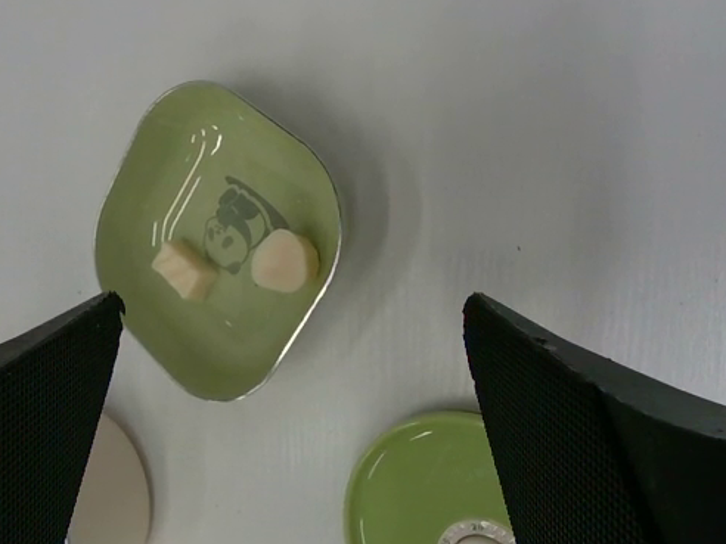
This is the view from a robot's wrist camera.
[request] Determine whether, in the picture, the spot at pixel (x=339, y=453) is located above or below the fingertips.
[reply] The spot at pixel (x=339, y=453) appears below the fingertips in the picture.
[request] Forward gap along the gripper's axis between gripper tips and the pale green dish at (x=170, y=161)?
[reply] 15.8 centimetres more.
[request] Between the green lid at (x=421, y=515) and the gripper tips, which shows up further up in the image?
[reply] The gripper tips are further up in the image.
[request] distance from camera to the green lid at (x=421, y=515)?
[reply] It's roughly 25.9 centimetres from the lens.
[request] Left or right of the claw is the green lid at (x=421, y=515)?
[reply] right
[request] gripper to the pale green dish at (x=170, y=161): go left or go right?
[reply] Hmm, left.
